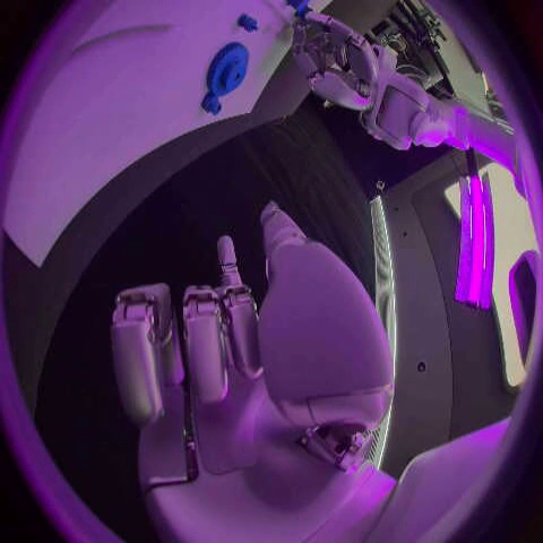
Compute the depth of the surface at 162,149 in camera coordinates.
Options: 3.6 inches | 5.4 inches
=> 5.4 inches
please estimate depth for the surface at 378,171
Options: 38.2 inches | 81.9 inches
=> 81.9 inches
What's the camera's distance to the surface at 234,115?
Options: 12.3 inches | 8.7 inches
=> 8.7 inches
hey which is further back, the surface at 151,181 or the surface at 395,212
Options: the surface at 395,212 | the surface at 151,181
=> the surface at 395,212
Next: the surface at 378,147 or the surface at 230,123, which is closer to the camera?
Options: the surface at 230,123 | the surface at 378,147
=> the surface at 230,123
If I drew a straight line from the surface at 230,123 to the surface at 378,171, how long would it be?
Options: 421.8 inches | 223.9 inches | 118.8 inches | 63.1 inches
=> 118.8 inches
